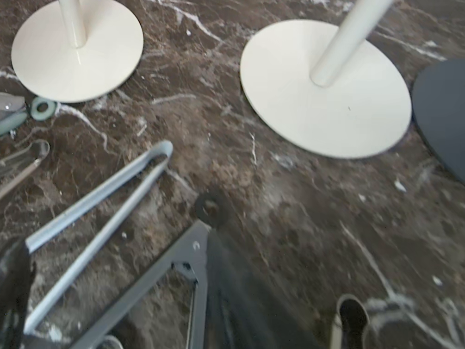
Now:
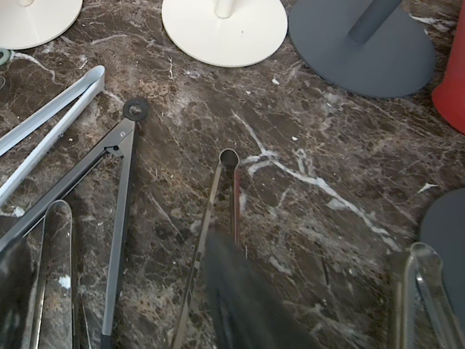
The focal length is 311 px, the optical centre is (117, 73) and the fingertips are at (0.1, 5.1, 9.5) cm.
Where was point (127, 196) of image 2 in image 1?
[204, 341]
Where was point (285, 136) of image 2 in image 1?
[423, 275]
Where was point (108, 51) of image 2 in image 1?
[173, 115]
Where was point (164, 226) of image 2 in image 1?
out of view
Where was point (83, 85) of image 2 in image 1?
[143, 163]
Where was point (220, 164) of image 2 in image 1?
[339, 321]
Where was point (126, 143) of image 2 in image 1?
[200, 260]
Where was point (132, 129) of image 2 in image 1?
[206, 236]
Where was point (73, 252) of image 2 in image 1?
out of view
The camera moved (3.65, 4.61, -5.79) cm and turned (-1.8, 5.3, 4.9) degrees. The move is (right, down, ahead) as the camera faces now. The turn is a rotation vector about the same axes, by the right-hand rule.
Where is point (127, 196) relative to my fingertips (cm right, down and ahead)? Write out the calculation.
In image 1: (204, 341)
Lens distortion: small
Corrected for the turn = (204, 341) rotated by (1.8, -5.3, -4.9) degrees = (193, 312)
Parallax in y = 312 − 196 = 116 px
Pixels from centre = 312 − 73 = 239 px
Depth = (focal length × move down − pixels from centre × move ahead) ÷ parallax = (311 × 4.61 − 239 × (-5.79)) ÷ 116 = (1433.71 − (-1383.81)) ÷ 116 = 2817.52 ÷ 116 = 24.3 cm
Right of the camera ≈ 0.8 cm
Down from the camera ≈ 9.0 cm
From the fingertips = (right, down, depth) − fingertips = (0.8, 9.0, 24.3) − (0.1, 5.1, 9.5) = (0.7, 3.9, 14.8) cm
Between the fingers? no
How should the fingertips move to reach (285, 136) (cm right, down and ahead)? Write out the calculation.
In image 1: (423, 275)
Lens distortion: small
Corrected for the turn = (423, 275) rotated by (1.8, -5.3, -4.9) degrees = (380, 223)
Parallax in x = 380 − 285 = 95 px
Pixels from centre = 380 − 117 = 263 px
Depth = (focal length × move right − pixels from centre × move ahead) ÷ parallax = (311 × 3.65 − 263 × (-5.79)) ÷ 95 = (1135.15 − (-1522.77)) ÷ 95 = 2657.92 ÷ 95 = 28.0 cm
Right of the camera ≈ 15.2 cm
Down from the camera ≈ 5.3 cm
From the fingertips = (right, down, depth) − fingertips = (15.2, 5.3, 28.0) − (0.1, 5.1, 9.5) = (15.1, 0.2, 18.5) cm
Between the fingers? no
